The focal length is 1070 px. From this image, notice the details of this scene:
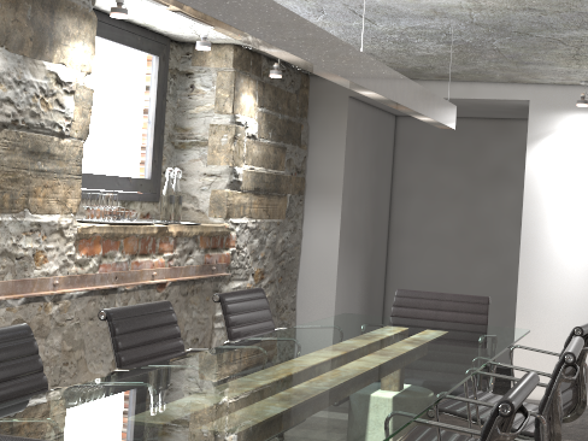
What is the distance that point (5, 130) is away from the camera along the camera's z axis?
432cm

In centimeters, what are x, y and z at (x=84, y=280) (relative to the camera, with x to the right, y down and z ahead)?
(-92, 26, 490)

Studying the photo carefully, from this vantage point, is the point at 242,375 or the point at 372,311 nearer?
the point at 242,375

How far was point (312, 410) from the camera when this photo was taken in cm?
271

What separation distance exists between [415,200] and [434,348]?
4858 millimetres

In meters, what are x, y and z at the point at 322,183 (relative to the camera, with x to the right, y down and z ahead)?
(0.21, -0.26, 7.66)

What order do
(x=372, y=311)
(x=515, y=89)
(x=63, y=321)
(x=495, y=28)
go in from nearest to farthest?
(x=63, y=321) < (x=495, y=28) < (x=515, y=89) < (x=372, y=311)

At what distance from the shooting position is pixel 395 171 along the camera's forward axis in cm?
888

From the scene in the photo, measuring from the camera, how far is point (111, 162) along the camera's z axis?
5900mm

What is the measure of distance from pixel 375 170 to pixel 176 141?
7.51 feet

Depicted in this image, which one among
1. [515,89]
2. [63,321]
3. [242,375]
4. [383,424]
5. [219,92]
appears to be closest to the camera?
[383,424]

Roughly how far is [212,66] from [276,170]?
0.98 meters

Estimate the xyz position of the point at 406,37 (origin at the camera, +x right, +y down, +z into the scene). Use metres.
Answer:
(0.60, -0.98, 5.68)

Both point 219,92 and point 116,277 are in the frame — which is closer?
point 116,277

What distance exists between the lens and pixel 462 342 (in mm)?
4267

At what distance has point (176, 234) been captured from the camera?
5.75m

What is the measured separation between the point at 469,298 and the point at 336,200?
2611mm

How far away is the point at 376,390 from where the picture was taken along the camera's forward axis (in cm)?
304

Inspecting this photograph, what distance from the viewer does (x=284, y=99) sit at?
23.6 feet

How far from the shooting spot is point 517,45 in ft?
18.4

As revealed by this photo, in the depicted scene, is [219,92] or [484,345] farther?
[219,92]

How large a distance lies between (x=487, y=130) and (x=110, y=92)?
12.4 feet

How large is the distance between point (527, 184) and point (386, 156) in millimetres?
1747
